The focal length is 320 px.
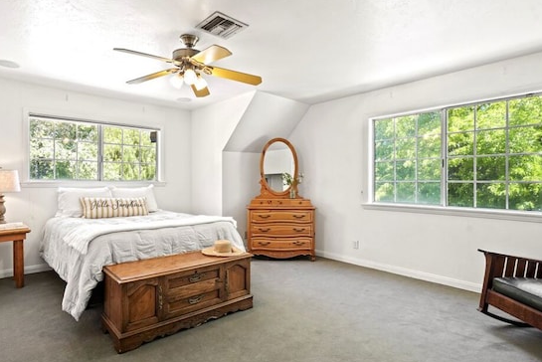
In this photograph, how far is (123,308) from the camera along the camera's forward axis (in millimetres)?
2178

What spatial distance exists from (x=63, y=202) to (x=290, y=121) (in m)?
3.48

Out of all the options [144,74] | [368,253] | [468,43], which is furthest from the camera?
[368,253]

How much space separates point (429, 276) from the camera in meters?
3.93

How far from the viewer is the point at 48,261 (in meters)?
3.61

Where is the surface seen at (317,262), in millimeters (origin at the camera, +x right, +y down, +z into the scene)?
(676, 1189, 4764)

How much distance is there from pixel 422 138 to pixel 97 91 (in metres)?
4.34

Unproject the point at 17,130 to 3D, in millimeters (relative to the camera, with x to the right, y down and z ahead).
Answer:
(-3183, -630, 3916)

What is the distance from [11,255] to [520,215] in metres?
5.72

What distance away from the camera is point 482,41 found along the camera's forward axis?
3.00m

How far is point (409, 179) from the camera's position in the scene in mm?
4300

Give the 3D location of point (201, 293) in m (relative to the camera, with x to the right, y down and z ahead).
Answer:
(-0.58, 0.94, 2.64)

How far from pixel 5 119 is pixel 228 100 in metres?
2.87

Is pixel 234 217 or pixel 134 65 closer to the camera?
pixel 134 65

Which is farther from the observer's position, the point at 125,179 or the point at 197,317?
the point at 125,179

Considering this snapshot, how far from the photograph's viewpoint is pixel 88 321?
2.60m

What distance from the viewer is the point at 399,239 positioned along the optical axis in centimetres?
423

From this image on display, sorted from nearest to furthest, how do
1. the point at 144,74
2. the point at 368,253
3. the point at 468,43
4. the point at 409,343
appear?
the point at 409,343, the point at 468,43, the point at 144,74, the point at 368,253

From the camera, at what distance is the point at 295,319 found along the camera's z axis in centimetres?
274

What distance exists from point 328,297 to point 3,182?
3.74m

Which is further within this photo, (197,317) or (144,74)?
(144,74)

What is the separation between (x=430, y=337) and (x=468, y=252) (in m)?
1.56

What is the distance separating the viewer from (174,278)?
2472mm
